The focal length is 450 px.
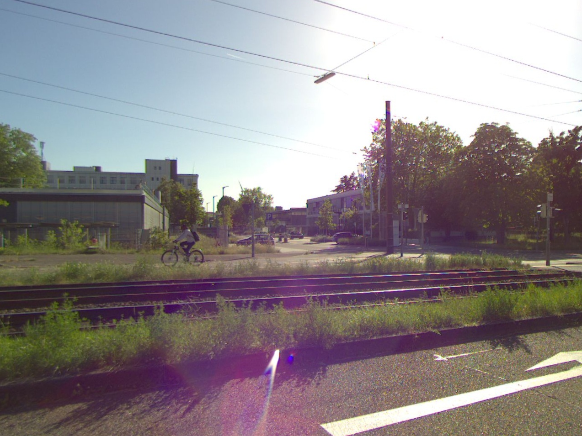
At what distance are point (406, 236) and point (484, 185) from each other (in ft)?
48.9

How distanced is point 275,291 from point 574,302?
5.79 meters

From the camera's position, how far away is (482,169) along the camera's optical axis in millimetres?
46505

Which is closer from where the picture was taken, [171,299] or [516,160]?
[171,299]

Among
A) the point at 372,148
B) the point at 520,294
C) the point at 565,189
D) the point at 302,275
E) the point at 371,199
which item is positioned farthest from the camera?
the point at 372,148

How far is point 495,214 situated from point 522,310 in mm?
42129

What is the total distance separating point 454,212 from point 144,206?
3215 centimetres

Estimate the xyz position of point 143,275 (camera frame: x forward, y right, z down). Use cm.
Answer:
(1204, -376, 143)

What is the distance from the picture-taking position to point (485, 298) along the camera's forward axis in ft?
21.5

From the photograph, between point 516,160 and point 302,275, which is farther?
point 516,160

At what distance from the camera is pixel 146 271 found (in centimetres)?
1236

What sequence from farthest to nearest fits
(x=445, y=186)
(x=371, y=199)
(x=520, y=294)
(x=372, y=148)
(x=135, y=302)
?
(x=372, y=148) → (x=371, y=199) → (x=445, y=186) → (x=135, y=302) → (x=520, y=294)

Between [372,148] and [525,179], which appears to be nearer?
[525,179]

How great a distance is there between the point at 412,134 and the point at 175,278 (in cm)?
5480

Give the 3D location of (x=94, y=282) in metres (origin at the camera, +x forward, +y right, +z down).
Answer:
(11.25, -4.62, 1.49)

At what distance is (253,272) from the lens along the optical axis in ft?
42.8

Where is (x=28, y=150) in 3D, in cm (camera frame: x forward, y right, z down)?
(8549, -4619, -1152)

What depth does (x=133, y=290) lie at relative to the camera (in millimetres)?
10742

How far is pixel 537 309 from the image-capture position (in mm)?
6903

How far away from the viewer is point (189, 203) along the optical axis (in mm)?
32571

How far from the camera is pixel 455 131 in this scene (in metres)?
61.2

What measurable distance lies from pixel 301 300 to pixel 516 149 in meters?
42.4

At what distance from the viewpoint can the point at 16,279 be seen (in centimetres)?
1095
